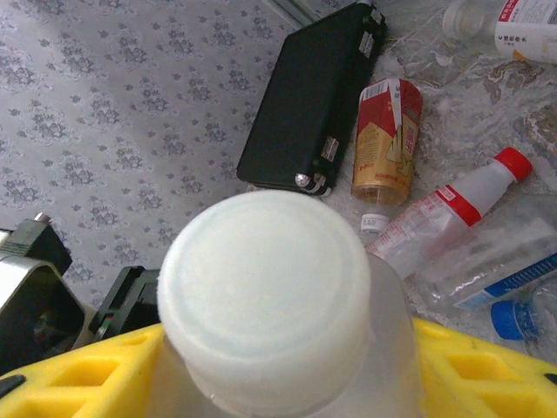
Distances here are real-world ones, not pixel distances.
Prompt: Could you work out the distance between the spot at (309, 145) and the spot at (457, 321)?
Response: 28.4 centimeters

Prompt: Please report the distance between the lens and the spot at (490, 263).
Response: 26.9 centimeters

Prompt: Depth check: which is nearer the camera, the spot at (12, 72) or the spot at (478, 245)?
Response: the spot at (478, 245)

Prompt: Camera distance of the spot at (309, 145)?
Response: 48.1 centimeters

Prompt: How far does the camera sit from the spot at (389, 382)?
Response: 7.1 centimeters

